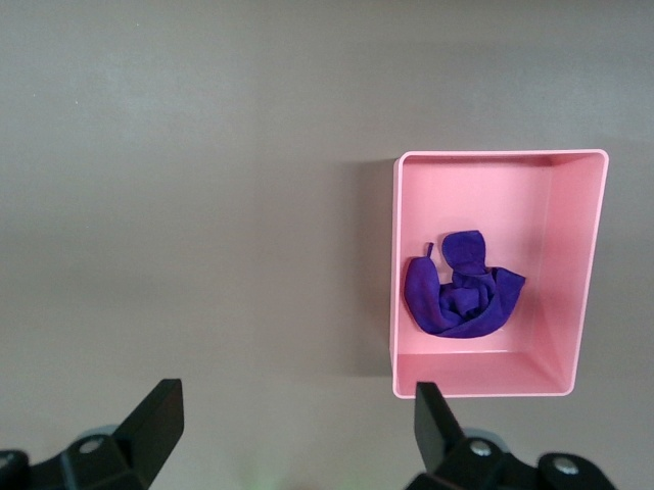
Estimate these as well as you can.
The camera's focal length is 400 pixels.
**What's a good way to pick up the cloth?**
Pinch a raised fold between the gripper fingers and lift it straight up.

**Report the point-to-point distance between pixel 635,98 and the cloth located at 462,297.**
Roughly 354 millimetres in a straight line.

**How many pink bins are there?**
Just one.

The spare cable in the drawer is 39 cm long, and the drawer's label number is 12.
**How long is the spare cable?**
The spare cable is 39 cm long.

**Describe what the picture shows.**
A crumpled purple cloth lies in a pink rectangular bin on a plain grey surface, with two black gripper fingers at the bottom edge.

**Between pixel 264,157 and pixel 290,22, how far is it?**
Somewhere around 177 millimetres.

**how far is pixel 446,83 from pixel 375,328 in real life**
That's roughly 365 millimetres.

